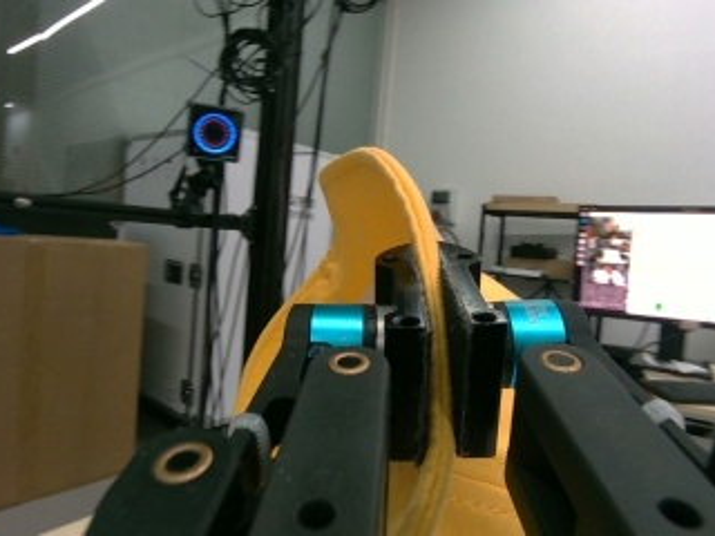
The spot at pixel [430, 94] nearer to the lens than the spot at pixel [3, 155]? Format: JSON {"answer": false}
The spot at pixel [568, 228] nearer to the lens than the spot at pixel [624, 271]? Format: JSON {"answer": false}
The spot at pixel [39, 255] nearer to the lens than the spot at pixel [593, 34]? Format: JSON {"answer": true}
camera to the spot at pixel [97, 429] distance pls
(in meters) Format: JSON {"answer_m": 1.77}
